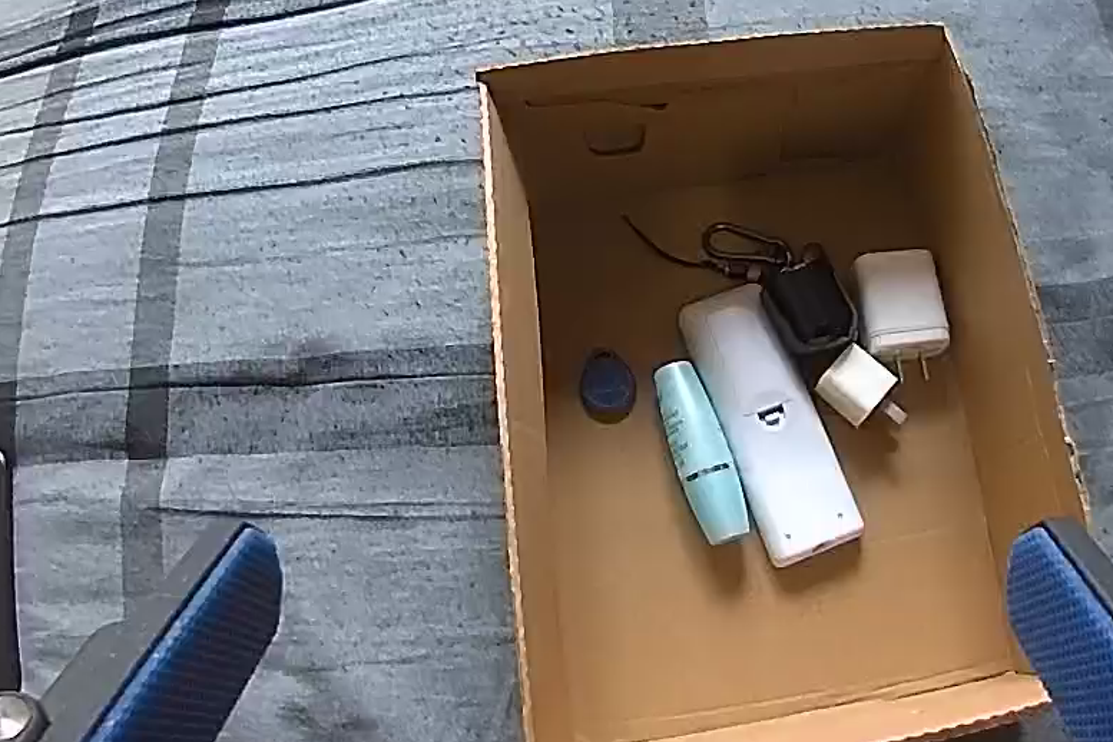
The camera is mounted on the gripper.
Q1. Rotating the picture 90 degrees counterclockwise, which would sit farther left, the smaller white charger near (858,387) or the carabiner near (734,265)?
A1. the carabiner

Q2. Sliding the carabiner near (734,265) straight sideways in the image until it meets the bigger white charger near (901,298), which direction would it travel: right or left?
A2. right

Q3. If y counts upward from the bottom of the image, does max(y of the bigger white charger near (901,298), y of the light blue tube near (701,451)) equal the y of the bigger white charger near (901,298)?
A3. yes

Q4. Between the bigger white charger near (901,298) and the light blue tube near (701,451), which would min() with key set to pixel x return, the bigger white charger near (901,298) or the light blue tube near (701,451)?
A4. the light blue tube

